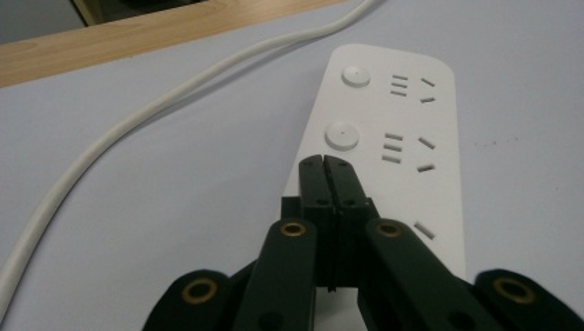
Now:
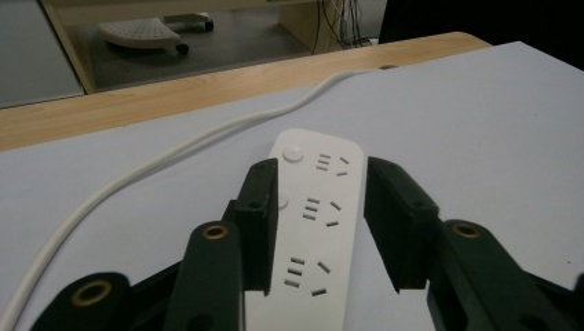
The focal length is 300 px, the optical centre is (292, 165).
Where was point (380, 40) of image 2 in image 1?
out of view
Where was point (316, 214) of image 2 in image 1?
[400, 155]
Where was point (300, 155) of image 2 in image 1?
[366, 76]
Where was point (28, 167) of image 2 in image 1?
[18, 110]
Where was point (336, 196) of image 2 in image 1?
[425, 130]
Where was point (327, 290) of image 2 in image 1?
hidden
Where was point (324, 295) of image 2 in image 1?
hidden
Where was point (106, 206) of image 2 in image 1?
[115, 154]
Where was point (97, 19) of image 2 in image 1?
out of view
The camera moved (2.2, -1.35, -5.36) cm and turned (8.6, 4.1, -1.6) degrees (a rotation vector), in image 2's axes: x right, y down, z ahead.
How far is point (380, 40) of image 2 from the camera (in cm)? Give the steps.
In image 1: out of view, so can't triangulate
Depth by eye ≈ 147.8 cm
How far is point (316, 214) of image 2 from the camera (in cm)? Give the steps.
In image 1: (400, 155)
Lens distortion: small
Corrected for the turn = (400, 155) rotated by (-8.6, -4.1, 1.6) degrees = (377, 203)
Parallax in x = 377 - 316 = 61 px
Pixels from centre = 377 - 292 = 85 px
Depth = (focal length × move right - pixels from centre × move ahead) / parallax = (300 × 2.2 - 85 × (-5.36)) / 61 = (660 - (-455.6)) / 61 = 1115.6 / 61 = 18.3 cm
